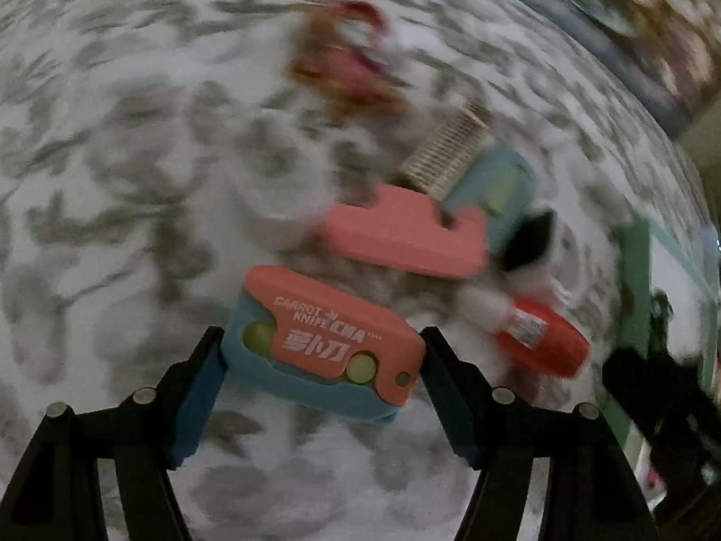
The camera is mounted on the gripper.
| est. distance the grey floral bedspread at pixel (74, 243) to the pink block at pixel (401, 234) | 15.2 cm |
| the pink block real width | 3.3 cm |
| estimated depth of the pink block | 12.5 cm |
